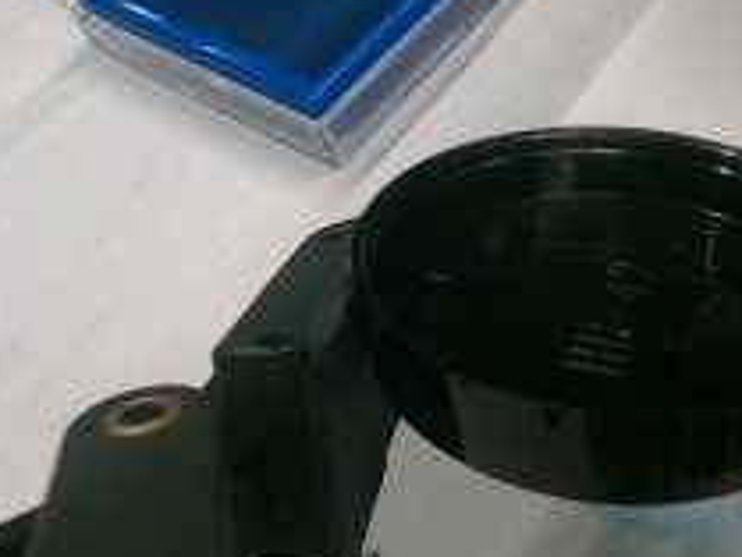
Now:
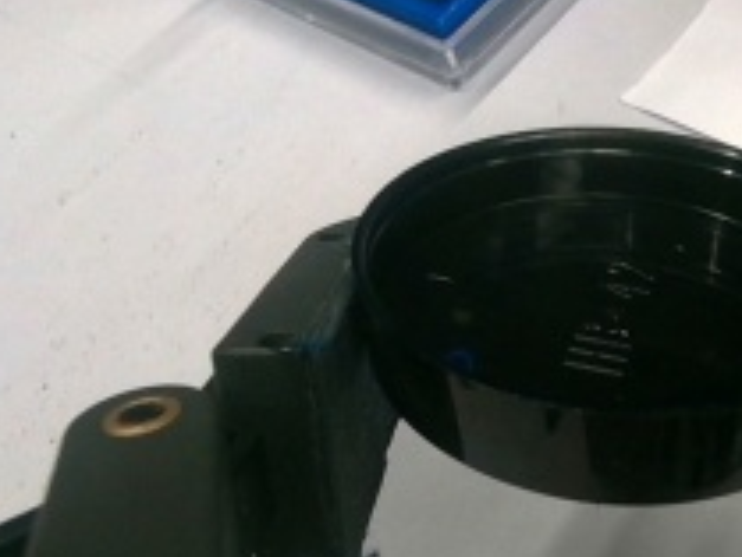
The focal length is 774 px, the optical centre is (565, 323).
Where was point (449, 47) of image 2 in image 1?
[323, 126]
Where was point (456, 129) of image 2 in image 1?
[337, 211]
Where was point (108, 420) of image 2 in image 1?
on the gripper
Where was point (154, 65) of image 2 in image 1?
[9, 143]
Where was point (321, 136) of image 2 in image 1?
[188, 223]
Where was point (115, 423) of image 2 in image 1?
on the gripper
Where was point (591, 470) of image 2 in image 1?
on the gripper
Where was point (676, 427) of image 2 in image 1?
on the gripper
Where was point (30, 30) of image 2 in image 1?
out of view
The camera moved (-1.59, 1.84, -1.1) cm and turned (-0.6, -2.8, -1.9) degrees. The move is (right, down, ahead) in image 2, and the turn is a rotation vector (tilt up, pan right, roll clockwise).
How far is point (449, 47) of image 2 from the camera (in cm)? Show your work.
Same point in image 1: (323, 126)
Lens distortion: small
With the camera's turn undone = (323, 126) rotated by (0.6, 2.8, 1.9) degrees = (370, 113)
Parallax in x = 370 − 449 = -79 px
Pixels from centre = 370 − 565 = -195 px
Depth = (focal length × move right − pixels from centre × move ahead) / parallax = (774 × (-1.59) − (-195) × (-1.1)) / (-79) = (-1230.66 − 214.5) / (-79) = -1445.16 / (-79) = 18.3 cm
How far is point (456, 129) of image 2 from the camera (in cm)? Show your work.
Same point in image 1: (337, 211)
Lens distortion: small
With the camera's turn undone = (337, 211) rotated by (0.6, 2.8, 1.9) degrees = (381, 197)
Parallax in x = 381 − 456 = -75 px
Pixels from centre = 381 − 565 = -184 px
Depth = (focal length × move right − pixels from centre × move ahead) / parallax = (774 × (-1.59) − (-184) × (-1.1)) / (-75) = (-1230.66 − 202.4) / (-75) = -1433.06 / (-75) = 19.1 cm
